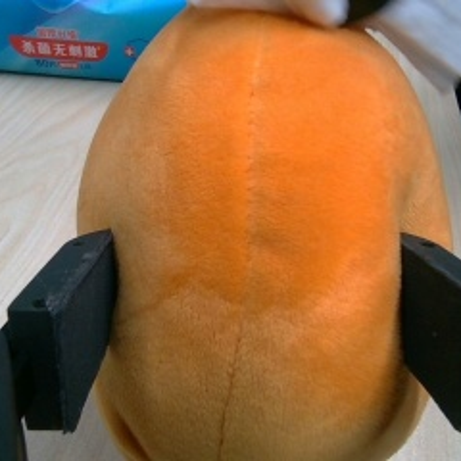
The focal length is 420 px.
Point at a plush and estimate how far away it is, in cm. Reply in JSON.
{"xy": [262, 177], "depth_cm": 7.4}
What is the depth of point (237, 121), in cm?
7.6
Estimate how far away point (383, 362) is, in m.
0.080
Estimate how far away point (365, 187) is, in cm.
7.7
